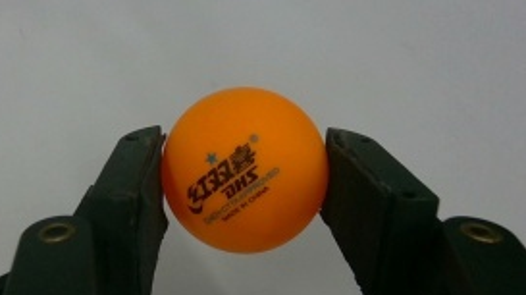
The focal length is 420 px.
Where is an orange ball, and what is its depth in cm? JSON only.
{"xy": [245, 168], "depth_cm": 7.3}
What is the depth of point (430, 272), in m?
0.070
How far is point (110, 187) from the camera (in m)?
0.071
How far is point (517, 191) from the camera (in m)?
0.190
